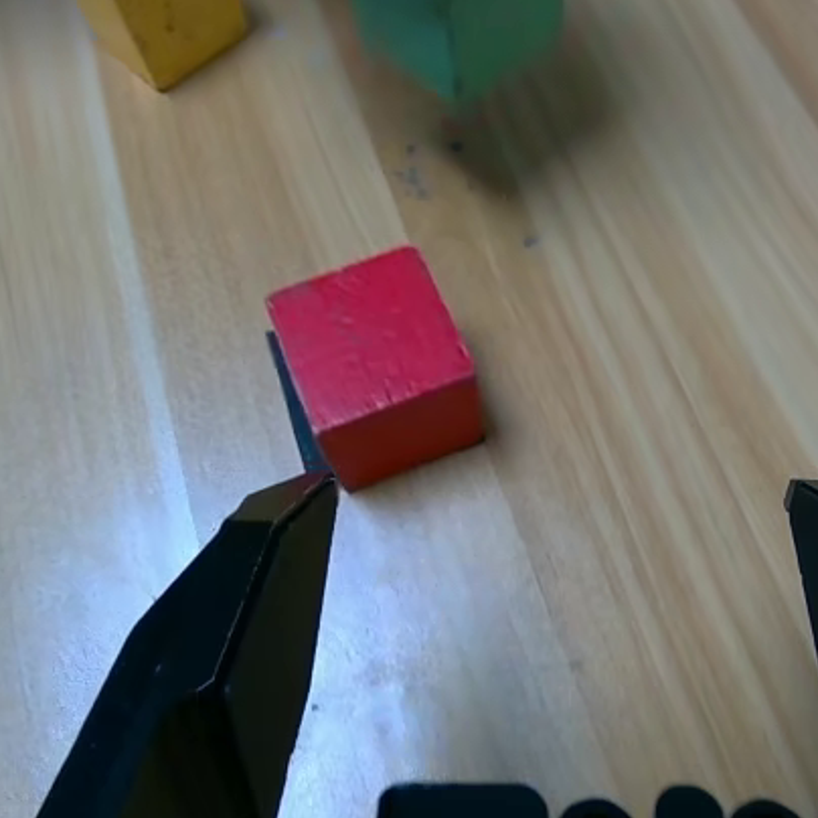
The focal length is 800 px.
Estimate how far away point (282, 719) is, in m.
0.097
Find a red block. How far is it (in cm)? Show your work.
Location: (377, 359)
Edges: (343, 270), (418, 465)
Size in the image = √((418 − 343)² + (465 − 270)²) = 209 px
True size ≈ 5.2 cm
Distance from the camera = focal length × true size ÷ size in the image = 800 × 5.2 ÷ 209 = 19.9 cm
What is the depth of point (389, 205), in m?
0.247
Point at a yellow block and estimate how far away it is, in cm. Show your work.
Location: (162, 25)
Edges: (98, 35), (241, 35)
Size in the image = 241 − 98 = 143 px
True size ≈ 4.6 cm
Distance from the camera = focal length × true size ÷ size in the image = 800 × 4.6 ÷ 143 = 25.7 cm
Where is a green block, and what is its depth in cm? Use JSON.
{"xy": [458, 35], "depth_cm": 19.2}
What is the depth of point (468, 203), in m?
0.248
